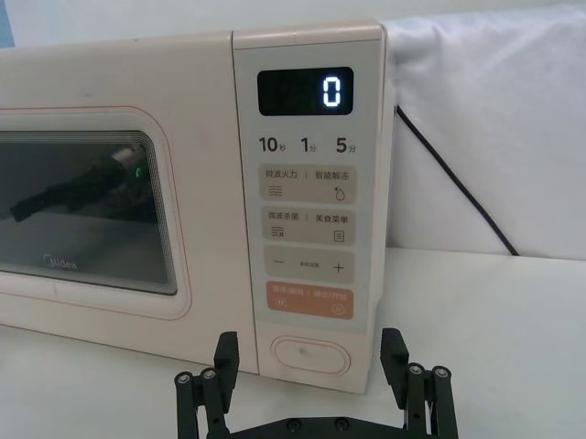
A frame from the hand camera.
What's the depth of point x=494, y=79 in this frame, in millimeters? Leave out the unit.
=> 411
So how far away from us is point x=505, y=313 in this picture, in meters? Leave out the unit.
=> 0.36
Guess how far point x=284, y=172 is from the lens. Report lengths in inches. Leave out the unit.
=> 8
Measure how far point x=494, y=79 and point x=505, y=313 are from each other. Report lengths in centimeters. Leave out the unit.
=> 26
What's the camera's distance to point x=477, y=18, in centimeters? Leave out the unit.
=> 40
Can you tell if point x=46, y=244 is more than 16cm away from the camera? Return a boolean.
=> true
